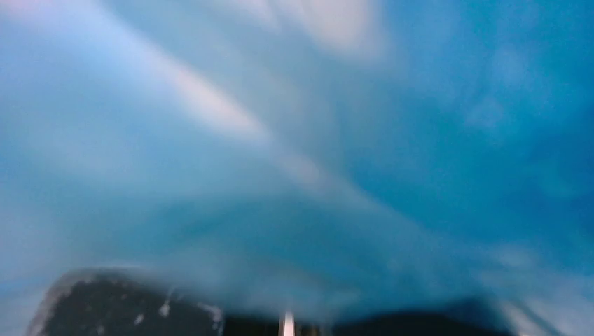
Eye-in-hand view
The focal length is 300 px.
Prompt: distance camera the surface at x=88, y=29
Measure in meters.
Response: 0.181 m

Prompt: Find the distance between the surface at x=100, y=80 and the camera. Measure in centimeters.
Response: 17.9 cm

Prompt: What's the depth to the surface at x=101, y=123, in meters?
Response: 0.174 m

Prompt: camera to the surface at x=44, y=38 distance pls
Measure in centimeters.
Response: 18.1 cm

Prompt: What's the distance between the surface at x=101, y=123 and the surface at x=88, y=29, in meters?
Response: 0.060 m

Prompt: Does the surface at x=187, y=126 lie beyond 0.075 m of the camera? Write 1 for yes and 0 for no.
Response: 1

